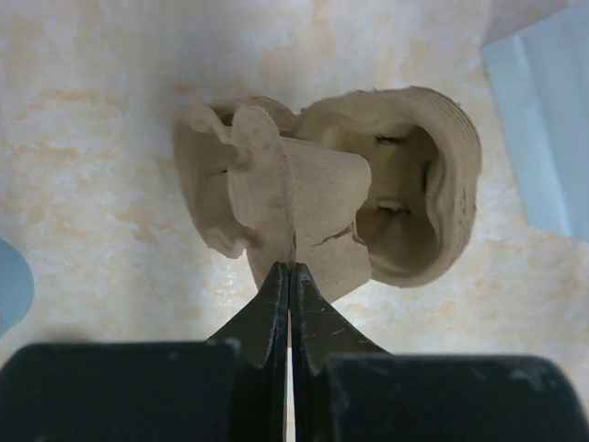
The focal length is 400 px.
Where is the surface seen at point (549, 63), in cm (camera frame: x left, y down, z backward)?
(-21.7, -13.3, -33.5)

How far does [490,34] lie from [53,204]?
463 millimetres

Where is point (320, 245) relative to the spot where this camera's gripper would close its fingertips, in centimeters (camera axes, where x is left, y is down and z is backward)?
(-1.1, -1.0, -0.5)

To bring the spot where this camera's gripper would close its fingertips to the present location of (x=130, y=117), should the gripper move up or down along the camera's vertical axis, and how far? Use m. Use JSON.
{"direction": "up", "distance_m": 0.115}

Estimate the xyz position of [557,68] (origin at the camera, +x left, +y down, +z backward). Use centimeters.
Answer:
(-22.0, -12.7, -33.1)

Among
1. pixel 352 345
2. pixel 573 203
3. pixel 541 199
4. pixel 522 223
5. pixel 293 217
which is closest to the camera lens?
pixel 352 345

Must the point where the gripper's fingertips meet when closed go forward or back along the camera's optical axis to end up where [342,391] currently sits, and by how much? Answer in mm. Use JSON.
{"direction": "back", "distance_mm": 117}

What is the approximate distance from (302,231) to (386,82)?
0.30 m

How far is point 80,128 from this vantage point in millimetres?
357

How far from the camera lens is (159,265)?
0.40 m

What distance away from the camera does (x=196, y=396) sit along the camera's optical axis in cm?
3.1

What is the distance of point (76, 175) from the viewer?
364 millimetres

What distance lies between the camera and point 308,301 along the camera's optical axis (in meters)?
0.10

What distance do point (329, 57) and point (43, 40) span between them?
254 millimetres

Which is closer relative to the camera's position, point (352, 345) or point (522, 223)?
point (352, 345)

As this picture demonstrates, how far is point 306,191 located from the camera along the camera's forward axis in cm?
14.2

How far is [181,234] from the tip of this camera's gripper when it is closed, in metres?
0.27

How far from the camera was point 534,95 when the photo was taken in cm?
37.0

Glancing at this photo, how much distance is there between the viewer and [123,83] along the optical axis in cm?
35.6

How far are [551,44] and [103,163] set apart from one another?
403 millimetres

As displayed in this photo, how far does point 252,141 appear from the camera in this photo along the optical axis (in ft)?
0.53

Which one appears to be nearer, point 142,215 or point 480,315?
point 142,215

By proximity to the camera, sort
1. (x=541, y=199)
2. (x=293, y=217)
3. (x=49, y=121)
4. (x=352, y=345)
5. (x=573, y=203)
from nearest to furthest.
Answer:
1. (x=352, y=345)
2. (x=293, y=217)
3. (x=49, y=121)
4. (x=573, y=203)
5. (x=541, y=199)

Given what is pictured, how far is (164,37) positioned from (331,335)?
35.3 centimetres

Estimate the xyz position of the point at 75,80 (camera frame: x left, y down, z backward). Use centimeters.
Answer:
(19.5, -12.5, -34.8)

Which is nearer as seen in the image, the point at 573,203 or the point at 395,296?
the point at 573,203

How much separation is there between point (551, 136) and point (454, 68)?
115 mm
